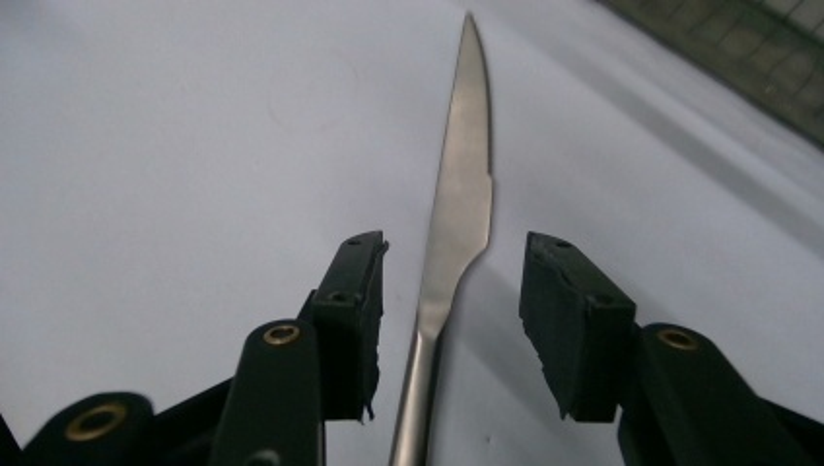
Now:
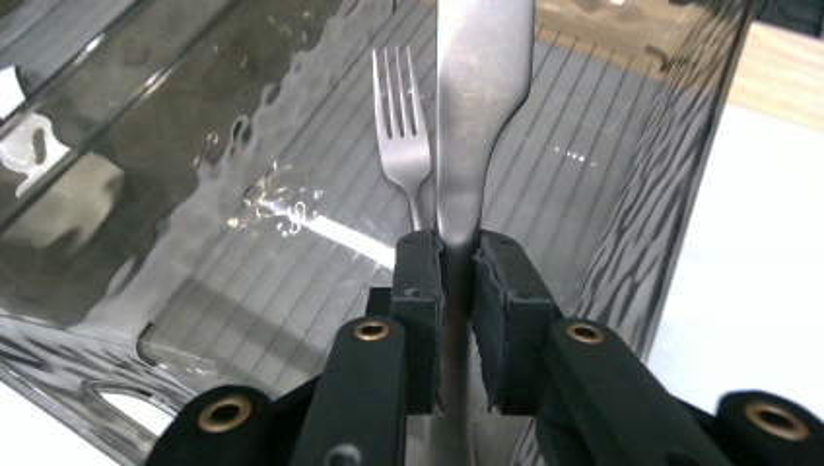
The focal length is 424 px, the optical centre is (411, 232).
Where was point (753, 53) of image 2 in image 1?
out of view
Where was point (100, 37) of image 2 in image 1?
out of view
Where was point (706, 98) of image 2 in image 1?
out of view
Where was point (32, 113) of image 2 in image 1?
out of view
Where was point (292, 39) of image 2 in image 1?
out of view
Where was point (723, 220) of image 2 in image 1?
out of view
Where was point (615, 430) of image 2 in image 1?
on the gripper
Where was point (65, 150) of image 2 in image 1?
out of view
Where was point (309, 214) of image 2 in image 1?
out of view
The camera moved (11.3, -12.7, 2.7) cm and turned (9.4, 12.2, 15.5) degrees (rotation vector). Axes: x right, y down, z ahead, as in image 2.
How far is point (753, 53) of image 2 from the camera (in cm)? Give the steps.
Same point in image 1: out of view, so can't triangulate
Depth by eye ≈ 24.5 cm
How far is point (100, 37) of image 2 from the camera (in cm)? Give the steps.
Same point in image 1: out of view, so can't triangulate
Depth by eye ≈ 13.0 cm
